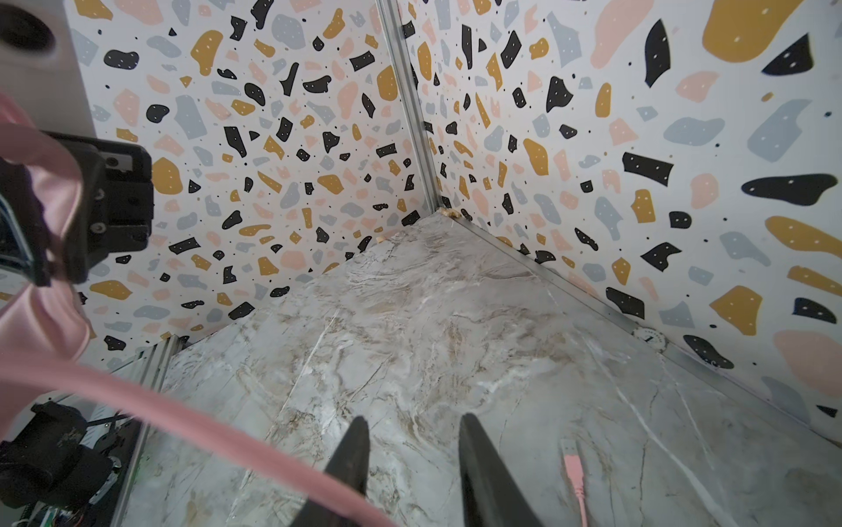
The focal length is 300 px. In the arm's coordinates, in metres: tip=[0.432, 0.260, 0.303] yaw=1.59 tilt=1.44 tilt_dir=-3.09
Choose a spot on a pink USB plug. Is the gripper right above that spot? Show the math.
Pink USB plug: at (574, 471)
Spot straight below the gripper: below the picture
Gap right in the picture ≈ 0.106 m
Gap up in the picture ≈ 0.086 m
Picture right, in the arm's axes = (cos(yaw), sin(yaw)) = (cos(1.59), sin(1.59)) = (-0.019, 1.000)
Picture up, in the arm's axes = (-sin(yaw), cos(yaw)) = (-1.000, -0.019)
Move = gap right × picture right + gap up × picture up = 0.106 × (-0.019, 1.000) + 0.086 × (-1.000, -0.019) = (-0.088, 0.104) m
Goal = tip + move = (0.432, 0.260) + (-0.088, 0.104) = (0.344, 0.364) m
Distance to move = √((-0.088)² + 0.104²) = 0.136 m
Lined up (within 0.02 m)? 0.136 ≥ 0.02, so no
